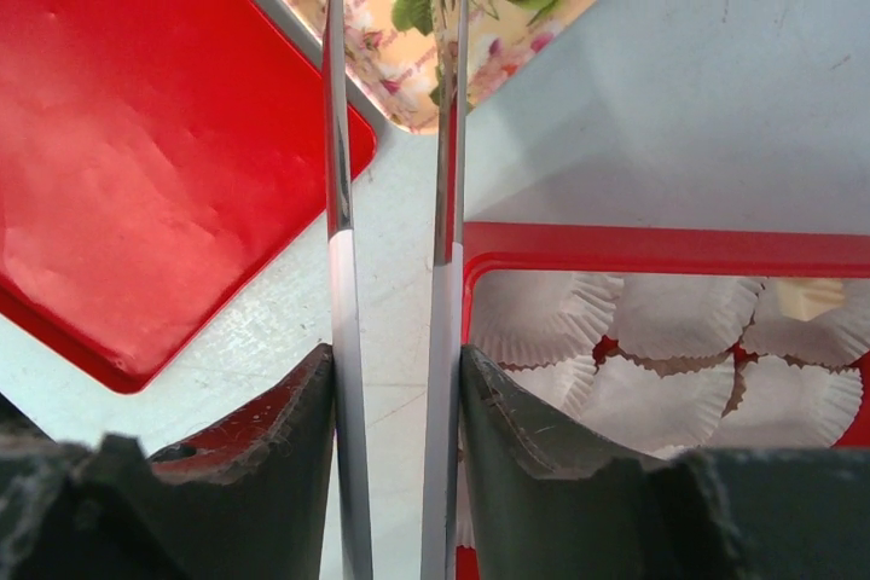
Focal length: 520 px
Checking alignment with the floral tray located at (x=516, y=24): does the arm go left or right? right
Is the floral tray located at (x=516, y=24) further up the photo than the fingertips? yes
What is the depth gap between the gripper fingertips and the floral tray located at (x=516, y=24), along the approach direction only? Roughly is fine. approx. 16 cm
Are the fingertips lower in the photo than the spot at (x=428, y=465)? no
